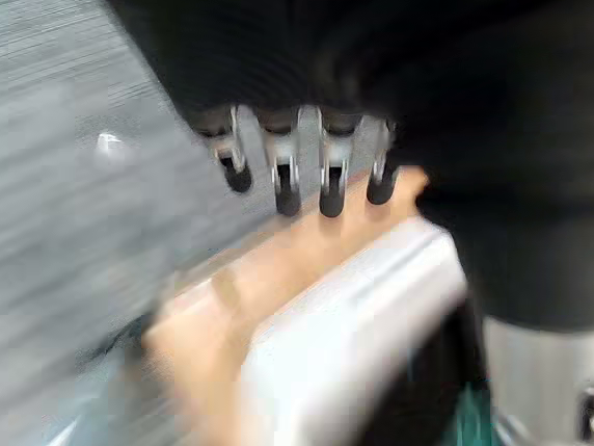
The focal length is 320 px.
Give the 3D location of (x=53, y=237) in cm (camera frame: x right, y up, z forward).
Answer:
(-42.7, -2.8, 59.7)

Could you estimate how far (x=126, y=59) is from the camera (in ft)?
2.236

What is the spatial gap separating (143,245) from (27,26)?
16.79 inches

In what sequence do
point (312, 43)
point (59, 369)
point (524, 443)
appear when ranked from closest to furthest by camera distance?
point (312, 43) → point (524, 443) → point (59, 369)

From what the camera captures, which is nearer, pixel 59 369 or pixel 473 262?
pixel 473 262

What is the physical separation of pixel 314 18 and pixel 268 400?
0.692 feet

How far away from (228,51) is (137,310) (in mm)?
672

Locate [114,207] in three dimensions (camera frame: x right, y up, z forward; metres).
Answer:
(-0.344, 0.027, 0.642)

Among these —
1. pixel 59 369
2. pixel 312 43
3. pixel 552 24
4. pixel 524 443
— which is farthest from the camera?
pixel 59 369

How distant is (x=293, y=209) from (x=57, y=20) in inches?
28.45

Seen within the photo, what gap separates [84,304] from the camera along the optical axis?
60.1 centimetres

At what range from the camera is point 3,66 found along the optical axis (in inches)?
23.59

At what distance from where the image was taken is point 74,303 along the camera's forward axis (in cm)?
59.6

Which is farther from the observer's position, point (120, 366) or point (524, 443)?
point (120, 366)

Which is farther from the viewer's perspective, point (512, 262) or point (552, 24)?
point (512, 262)

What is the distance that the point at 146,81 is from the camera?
0.692 m

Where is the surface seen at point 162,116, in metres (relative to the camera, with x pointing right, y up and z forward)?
(-0.270, 0.211, 0.696)

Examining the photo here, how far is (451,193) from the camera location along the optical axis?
0.063 meters

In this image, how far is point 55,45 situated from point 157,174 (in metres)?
0.273

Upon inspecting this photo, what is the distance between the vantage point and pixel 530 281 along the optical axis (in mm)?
62

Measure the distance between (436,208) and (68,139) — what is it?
0.726 metres

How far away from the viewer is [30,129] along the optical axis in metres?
0.605

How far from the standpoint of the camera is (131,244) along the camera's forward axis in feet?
2.112
